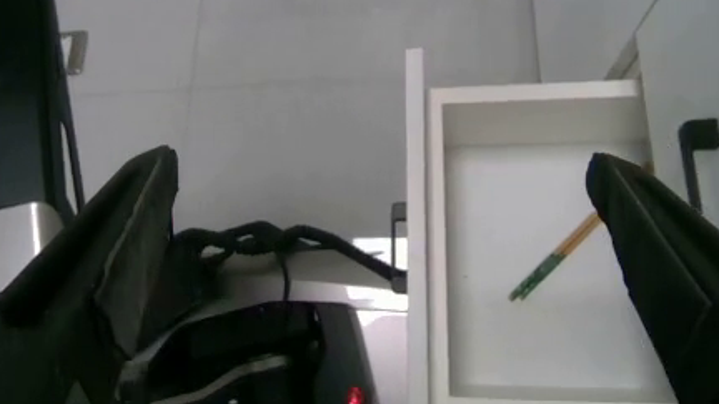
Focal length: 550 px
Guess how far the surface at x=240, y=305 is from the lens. Looking through the camera, the surface at x=240, y=305 is about 85.9 cm away.
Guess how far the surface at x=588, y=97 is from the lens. Looking through the camera, the surface at x=588, y=97 is about 54.0 cm away.
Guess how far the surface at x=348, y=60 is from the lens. Looking through the camera, the surface at x=348, y=60 is about 118.0 cm away.
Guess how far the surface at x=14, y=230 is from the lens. Looking through the camera, the surface at x=14, y=230 is about 29.5 cm away.
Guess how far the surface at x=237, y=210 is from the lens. Looking through the camera, the surface at x=237, y=210 is about 115.0 cm away.
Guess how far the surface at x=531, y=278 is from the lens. Looking through the camera, the surface at x=531, y=278 is about 65.2 cm away.
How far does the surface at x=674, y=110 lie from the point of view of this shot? In camera coordinates, the surface at x=674, y=110 has a depth of 43.8 cm.
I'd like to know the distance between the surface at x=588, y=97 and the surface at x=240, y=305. Measured point to point, the surface at x=588, y=97 and the surface at x=240, y=305 are 58.7 cm apart.
